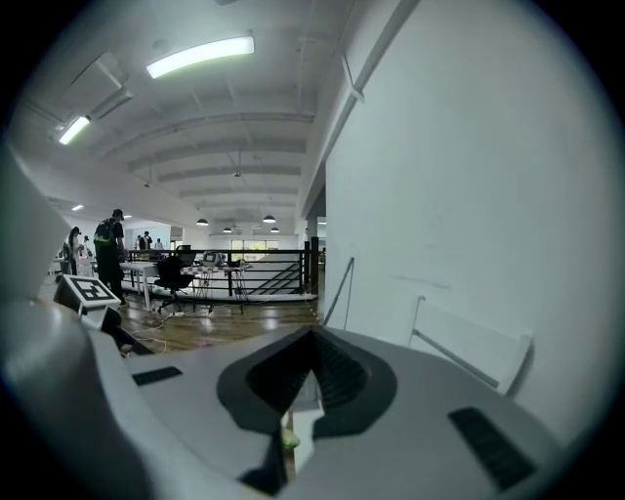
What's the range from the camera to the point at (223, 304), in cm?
228.4 cm

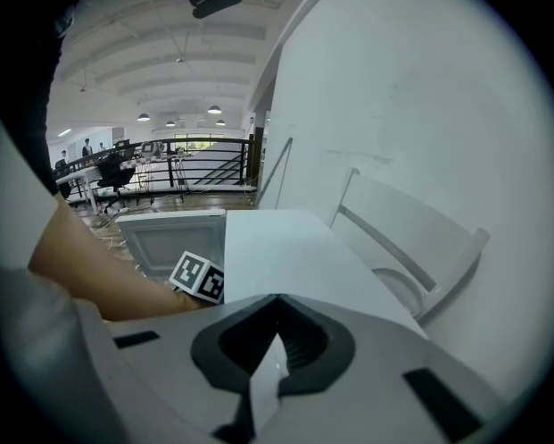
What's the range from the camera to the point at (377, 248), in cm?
26.3 cm

